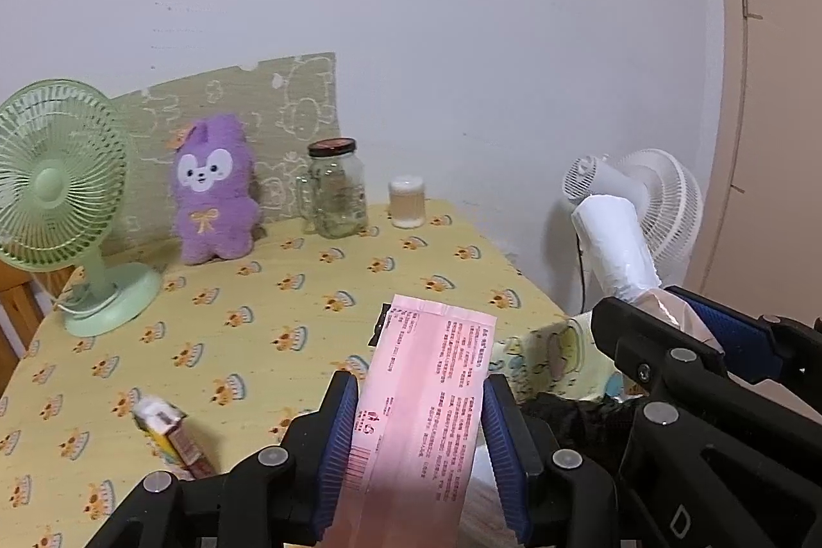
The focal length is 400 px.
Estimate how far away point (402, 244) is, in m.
0.56
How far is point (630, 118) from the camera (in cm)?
77.9
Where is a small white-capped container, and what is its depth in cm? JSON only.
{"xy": [408, 202], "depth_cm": 59.1}
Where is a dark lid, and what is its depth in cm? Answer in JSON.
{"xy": [333, 147], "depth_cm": 52.0}
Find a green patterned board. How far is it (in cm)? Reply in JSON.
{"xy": [283, 101], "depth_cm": 56.4}
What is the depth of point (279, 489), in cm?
6.9
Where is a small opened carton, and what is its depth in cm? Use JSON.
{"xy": [171, 432], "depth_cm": 19.9}
